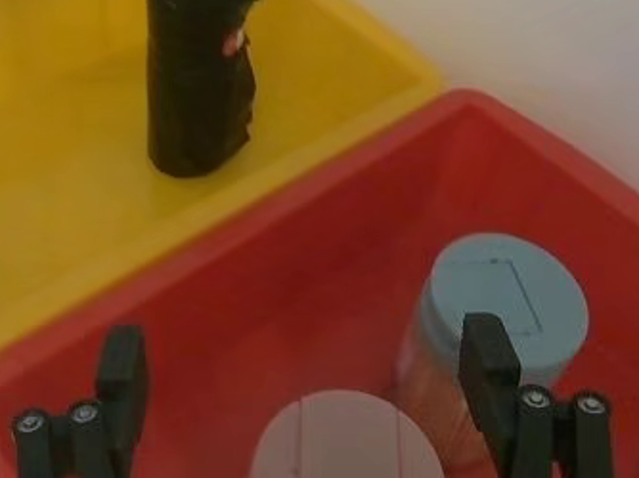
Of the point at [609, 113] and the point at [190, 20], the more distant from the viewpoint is the point at [609, 113].
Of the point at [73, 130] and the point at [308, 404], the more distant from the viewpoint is the point at [73, 130].
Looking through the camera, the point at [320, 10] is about 35.7 centimeters away.
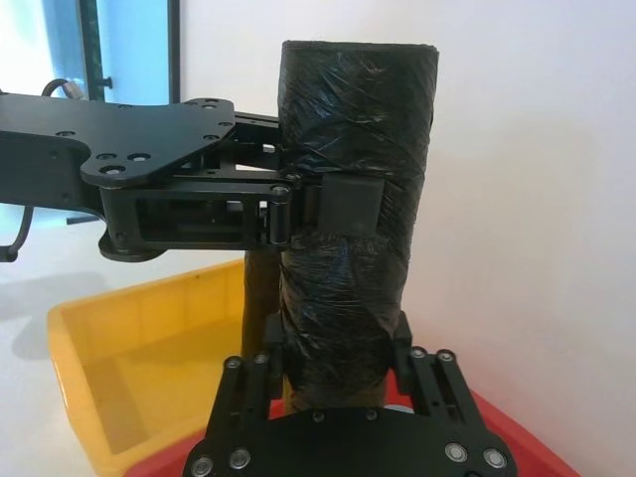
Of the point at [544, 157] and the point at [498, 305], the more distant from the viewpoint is the point at [498, 305].
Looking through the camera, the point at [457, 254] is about 35.7 centimeters away.
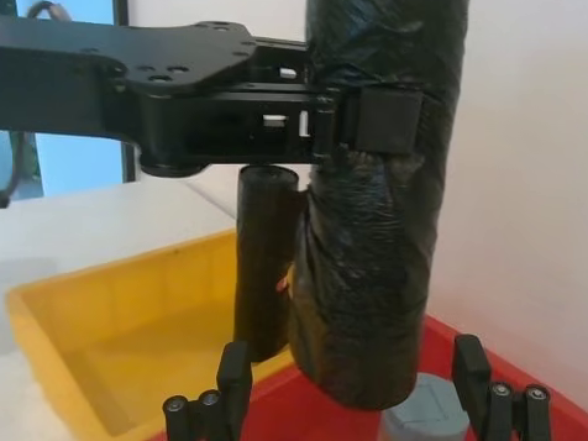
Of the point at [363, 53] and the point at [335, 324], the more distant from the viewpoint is the point at [335, 324].
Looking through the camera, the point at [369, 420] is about 36.1 centimeters away.
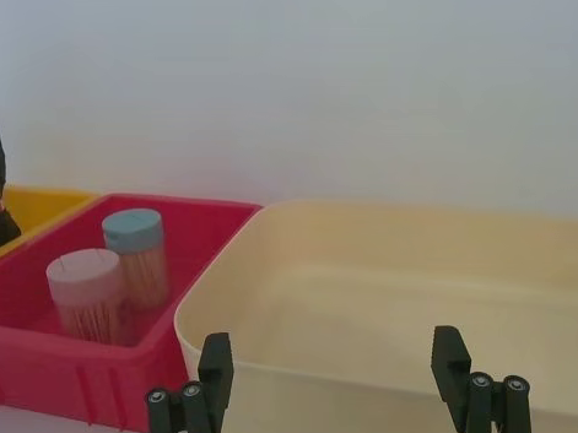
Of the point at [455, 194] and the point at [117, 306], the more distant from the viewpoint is the point at [455, 194].
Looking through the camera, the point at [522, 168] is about 44.0 centimeters away.
